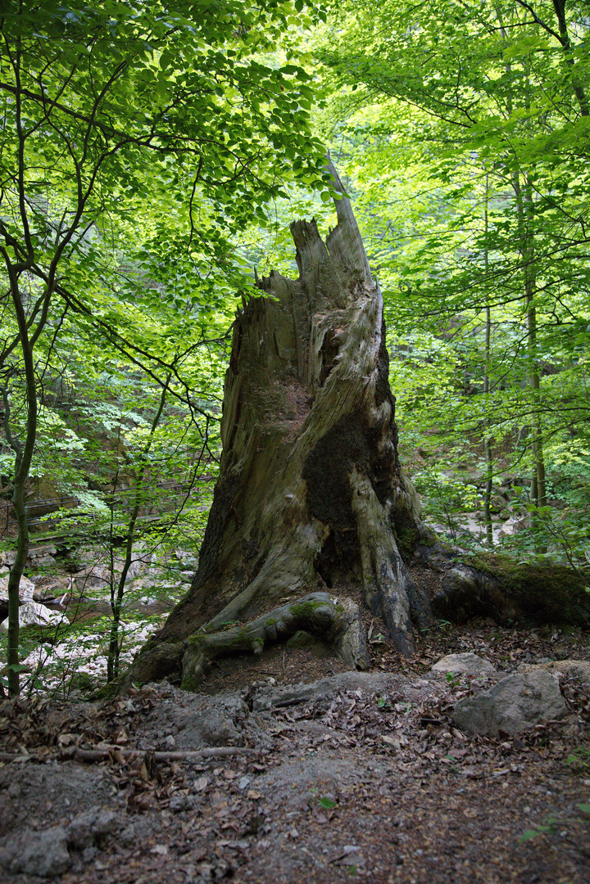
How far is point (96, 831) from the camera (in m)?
1.736
